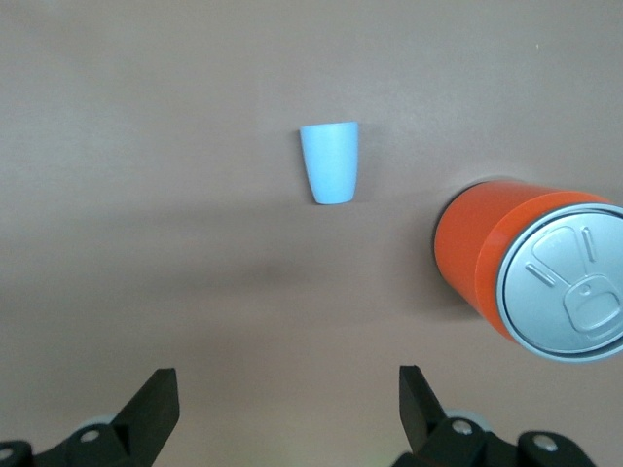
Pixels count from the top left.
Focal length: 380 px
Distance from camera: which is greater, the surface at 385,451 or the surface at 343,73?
The surface at 385,451 is the more distant one.
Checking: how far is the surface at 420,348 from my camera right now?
About 61.2 cm.
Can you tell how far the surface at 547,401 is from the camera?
Its depth is about 62.3 cm.
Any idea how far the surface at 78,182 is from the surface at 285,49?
Best guess: 37.4 cm.
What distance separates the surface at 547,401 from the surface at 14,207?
I'd say 92.3 cm.
